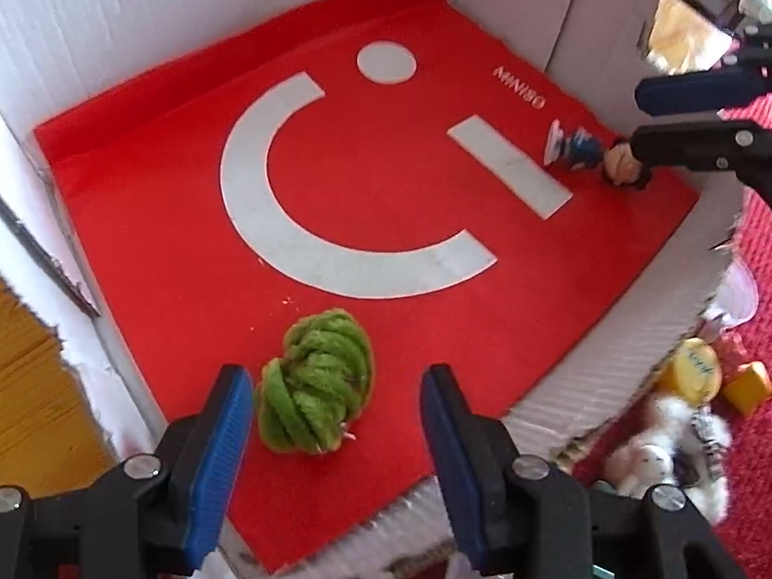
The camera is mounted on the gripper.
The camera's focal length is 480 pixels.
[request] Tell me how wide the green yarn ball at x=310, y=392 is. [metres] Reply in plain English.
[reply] Around 0.030 metres across.
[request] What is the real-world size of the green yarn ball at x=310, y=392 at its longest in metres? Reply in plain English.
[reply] Around 0.044 metres long.
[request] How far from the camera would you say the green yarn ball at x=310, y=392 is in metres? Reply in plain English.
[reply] 0.129 metres from the camera.
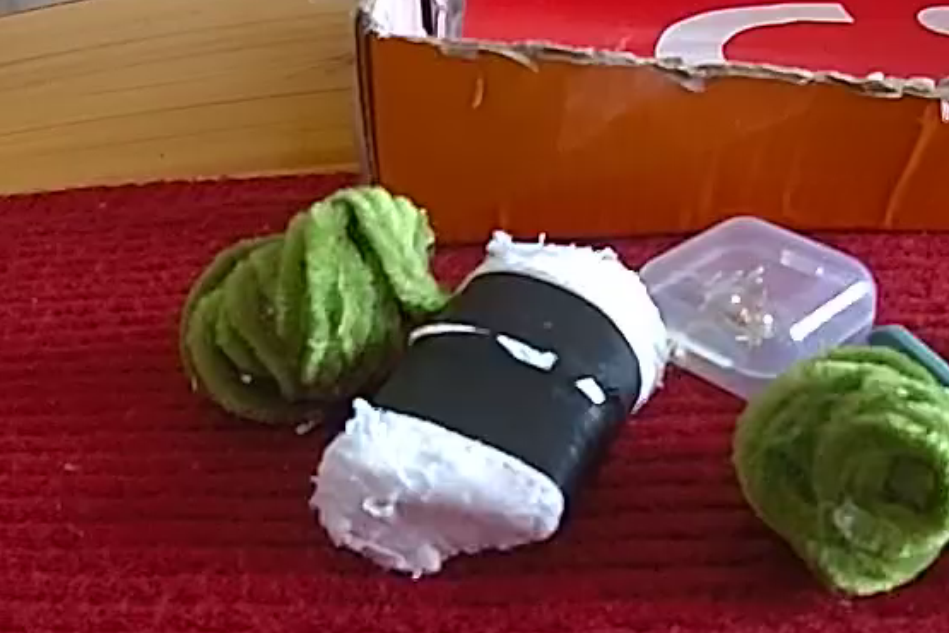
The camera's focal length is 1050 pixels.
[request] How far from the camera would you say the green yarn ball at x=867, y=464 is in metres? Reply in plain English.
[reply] 0.125 metres from the camera.
